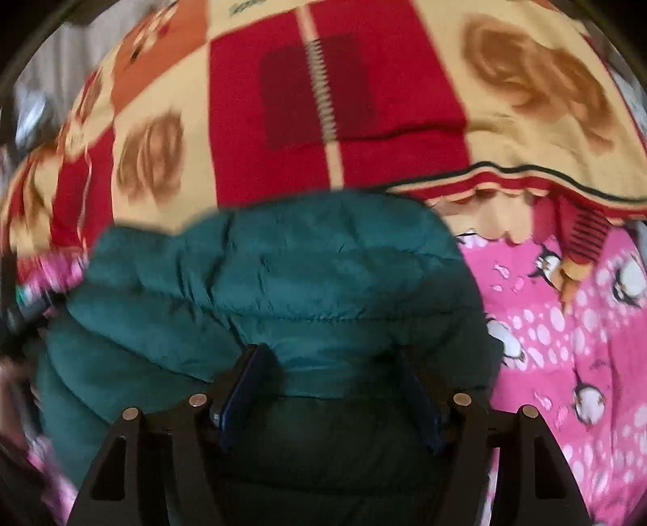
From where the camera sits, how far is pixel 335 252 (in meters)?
0.148

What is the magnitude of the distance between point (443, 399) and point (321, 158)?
227 millimetres

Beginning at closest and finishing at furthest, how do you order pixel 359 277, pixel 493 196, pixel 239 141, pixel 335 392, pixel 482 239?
pixel 335 392 → pixel 359 277 → pixel 493 196 → pixel 482 239 → pixel 239 141

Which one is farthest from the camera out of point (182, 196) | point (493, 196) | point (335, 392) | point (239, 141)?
point (182, 196)

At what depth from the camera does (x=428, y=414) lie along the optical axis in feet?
0.218

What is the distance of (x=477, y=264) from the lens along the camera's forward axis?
210 mm

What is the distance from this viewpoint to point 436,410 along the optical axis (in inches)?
2.55

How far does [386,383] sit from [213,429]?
2.97 inches

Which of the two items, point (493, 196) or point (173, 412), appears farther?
point (493, 196)

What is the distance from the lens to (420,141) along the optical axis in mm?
191

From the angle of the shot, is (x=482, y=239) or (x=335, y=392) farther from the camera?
(x=482, y=239)

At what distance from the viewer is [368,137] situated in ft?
0.666

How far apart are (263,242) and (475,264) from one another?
19.3cm

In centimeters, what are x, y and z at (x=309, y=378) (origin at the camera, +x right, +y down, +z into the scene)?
(-0.8, 4.1, 10.8)

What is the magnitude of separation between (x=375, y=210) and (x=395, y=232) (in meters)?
0.023

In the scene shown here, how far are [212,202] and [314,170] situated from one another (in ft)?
0.424

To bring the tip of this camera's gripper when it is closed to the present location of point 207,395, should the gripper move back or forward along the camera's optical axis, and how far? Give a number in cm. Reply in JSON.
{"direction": "back", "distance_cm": 5.8}

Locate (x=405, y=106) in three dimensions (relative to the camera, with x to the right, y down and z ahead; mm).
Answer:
(74, -169, 181)

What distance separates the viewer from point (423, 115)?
0.587ft

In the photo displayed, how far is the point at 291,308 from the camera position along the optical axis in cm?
12.8

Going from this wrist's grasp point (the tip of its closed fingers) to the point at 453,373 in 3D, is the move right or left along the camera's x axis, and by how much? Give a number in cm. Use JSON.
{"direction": "right", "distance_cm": 5.9}

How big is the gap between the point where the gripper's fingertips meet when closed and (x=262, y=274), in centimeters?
5.7

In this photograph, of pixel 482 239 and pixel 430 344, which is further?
pixel 482 239

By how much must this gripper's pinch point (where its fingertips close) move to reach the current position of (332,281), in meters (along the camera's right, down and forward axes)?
(0.002, -0.039, 0.002)

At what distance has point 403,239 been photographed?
15.1cm

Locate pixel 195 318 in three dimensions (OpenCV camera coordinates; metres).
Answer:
(-0.077, 0.019, 0.132)

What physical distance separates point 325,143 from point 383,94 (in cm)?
7.8
